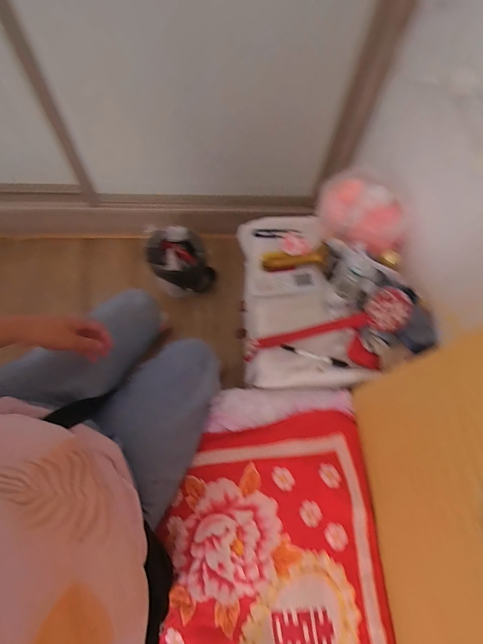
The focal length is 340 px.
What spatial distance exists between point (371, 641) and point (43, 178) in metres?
1.42

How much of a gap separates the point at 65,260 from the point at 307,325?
3.486 feet

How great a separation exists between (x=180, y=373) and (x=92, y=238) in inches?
34.61

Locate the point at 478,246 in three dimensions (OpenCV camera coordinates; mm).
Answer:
(436, -139, 622)

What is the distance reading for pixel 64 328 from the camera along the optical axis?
19.10 inches

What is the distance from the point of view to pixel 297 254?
0.82m

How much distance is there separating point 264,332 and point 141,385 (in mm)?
265

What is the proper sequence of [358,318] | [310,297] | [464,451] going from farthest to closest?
[310,297]
[358,318]
[464,451]

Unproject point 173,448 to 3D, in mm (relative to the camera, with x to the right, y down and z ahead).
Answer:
(-126, 236, 630)

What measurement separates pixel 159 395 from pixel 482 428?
493 millimetres

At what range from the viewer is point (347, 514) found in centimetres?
56.2

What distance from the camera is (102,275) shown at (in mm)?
1381

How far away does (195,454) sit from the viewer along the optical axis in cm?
63.9

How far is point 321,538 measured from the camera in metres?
0.55

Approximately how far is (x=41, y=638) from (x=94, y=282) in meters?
1.33

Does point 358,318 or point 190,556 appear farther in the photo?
point 358,318

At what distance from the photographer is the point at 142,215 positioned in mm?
1241

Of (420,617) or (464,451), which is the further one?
(420,617)

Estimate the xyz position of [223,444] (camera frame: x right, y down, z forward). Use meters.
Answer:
(-0.034, 0.231, 0.639)

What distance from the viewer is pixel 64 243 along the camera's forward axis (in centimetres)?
128.5

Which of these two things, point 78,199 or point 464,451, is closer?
point 464,451

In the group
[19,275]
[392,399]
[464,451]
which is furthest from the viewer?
[19,275]

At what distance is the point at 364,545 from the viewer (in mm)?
551
